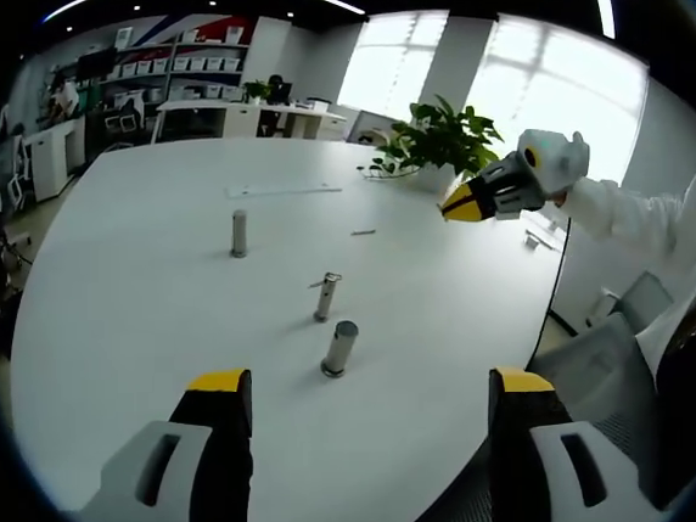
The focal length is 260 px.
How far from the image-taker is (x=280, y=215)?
46.8cm

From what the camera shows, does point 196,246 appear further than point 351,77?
No

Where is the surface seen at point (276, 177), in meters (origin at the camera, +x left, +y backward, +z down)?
(0.188, -0.630, -0.218)

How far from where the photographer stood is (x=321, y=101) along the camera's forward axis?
3288 millimetres

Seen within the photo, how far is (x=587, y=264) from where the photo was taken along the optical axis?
1503mm

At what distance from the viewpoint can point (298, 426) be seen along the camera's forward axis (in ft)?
0.610

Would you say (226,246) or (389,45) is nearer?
(226,246)

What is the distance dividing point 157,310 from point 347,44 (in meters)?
4.969

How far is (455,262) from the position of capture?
495 millimetres

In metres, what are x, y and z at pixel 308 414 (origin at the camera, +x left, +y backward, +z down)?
(0.037, -0.198, 0.136)

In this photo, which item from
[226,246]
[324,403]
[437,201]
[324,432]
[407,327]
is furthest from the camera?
[437,201]

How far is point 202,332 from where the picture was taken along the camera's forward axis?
0.765ft

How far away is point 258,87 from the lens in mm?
2516

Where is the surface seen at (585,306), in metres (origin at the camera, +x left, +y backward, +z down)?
(-2.091, -1.521, 0.408)

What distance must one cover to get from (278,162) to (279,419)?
28.43 inches

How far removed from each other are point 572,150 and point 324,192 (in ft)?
1.738

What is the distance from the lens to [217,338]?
23.4 centimetres

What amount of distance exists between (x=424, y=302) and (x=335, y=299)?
13.4cm

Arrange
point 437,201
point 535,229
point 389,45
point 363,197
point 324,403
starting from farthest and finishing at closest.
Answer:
1. point 389,45
2. point 535,229
3. point 437,201
4. point 363,197
5. point 324,403

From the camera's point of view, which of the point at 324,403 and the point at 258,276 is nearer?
the point at 324,403

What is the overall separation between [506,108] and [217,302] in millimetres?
2775

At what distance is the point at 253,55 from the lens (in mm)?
3533

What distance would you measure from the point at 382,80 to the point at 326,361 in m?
3.884
